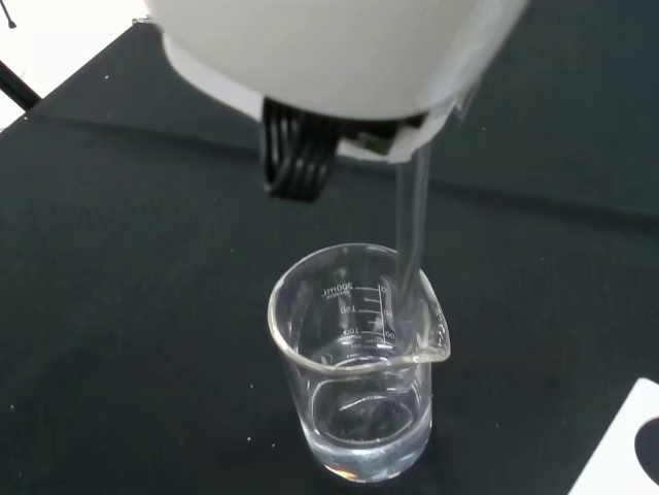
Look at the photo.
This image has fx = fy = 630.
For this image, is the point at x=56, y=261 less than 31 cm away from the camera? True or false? False.
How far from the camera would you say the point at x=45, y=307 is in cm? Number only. 39.8
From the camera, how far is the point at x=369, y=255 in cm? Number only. 27.0
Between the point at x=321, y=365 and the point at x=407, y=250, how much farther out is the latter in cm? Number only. 16.1
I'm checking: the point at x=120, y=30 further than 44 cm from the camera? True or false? True.
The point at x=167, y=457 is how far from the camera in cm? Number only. 31.8
